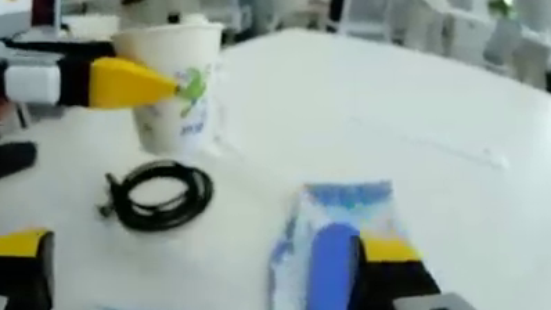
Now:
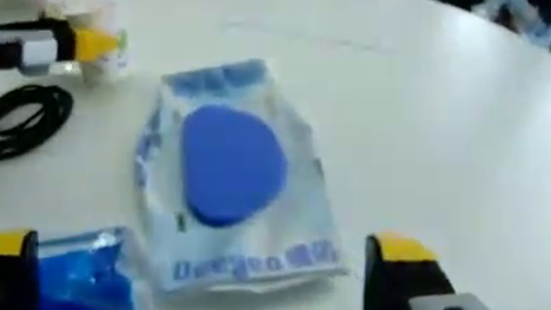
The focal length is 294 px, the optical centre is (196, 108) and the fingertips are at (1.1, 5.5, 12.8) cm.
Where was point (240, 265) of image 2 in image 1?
out of view
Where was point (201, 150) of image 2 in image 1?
[324, 263]
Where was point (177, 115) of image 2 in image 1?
[311, 227]
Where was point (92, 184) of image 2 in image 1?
[227, 278]
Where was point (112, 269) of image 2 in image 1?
out of view
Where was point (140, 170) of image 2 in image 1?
[272, 274]
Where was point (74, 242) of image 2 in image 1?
out of view
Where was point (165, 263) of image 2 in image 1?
out of view
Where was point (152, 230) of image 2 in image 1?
out of view
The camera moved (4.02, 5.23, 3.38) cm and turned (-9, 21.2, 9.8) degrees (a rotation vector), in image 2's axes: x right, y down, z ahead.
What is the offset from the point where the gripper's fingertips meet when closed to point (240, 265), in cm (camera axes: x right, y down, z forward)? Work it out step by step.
Same point in image 1: out of view, so can't triangulate
Estimated depth ≈ 13.1 cm
Right of the camera ≈ 2.2 cm
Down from the camera ≈ 7.9 cm
From the fingertips = (right, down, depth) - fingertips = (2.2, 7.9, 13.1) - (1.1, 5.5, 12.8) = (1.1, 2.4, 0.3) cm
Would the fingertips close on that exact spot? no
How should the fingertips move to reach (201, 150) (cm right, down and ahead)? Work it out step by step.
Same point in image 1: (324, 263)
Lens distortion: too large to triangulate
Estimated depth ≈ 21.3 cm
Right of the camera = (x - centre x) * depth / focal length = (201 - 196) * 21.3 / 294 = 0.4 cm
Down from the camera = (y - centre y) * depth / focal length = (150 - 108) * 21.3 / 294 = 3.0 cm
From the fingertips = (right, down, depth) - fingertips = (0.4, 3.0, 21.3) - (1.1, 5.5, 12.8) = (-0.7, -2.5, 8.5) cm
Would the fingertips close on that exact spot? no
